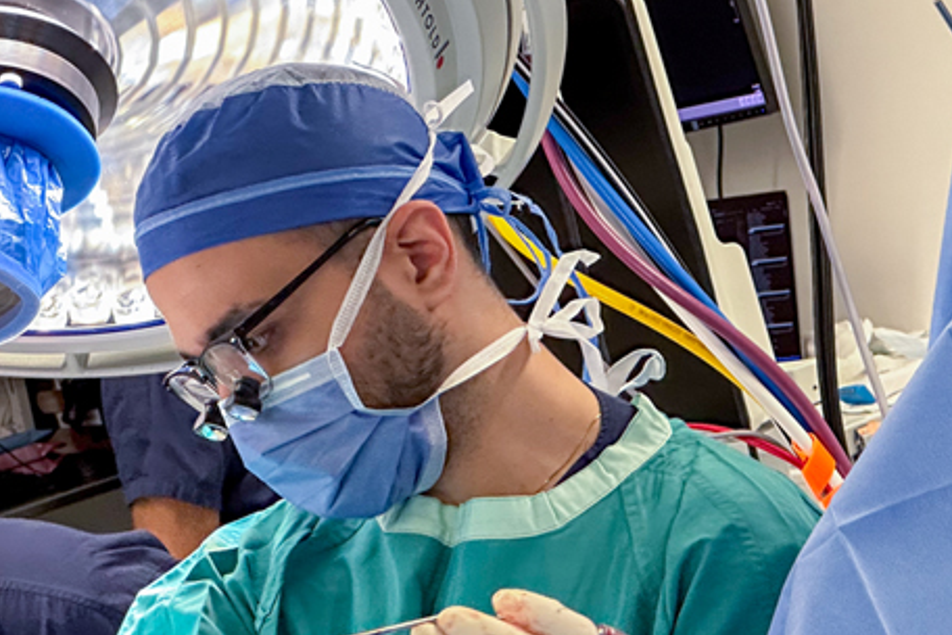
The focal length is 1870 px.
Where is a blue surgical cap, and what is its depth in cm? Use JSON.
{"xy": [295, 159], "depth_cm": 130.3}
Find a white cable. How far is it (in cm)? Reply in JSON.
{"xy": [710, 339], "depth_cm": 143.5}
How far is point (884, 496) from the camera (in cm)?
89.8
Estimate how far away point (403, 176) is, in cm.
133.0
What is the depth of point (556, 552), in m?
1.31
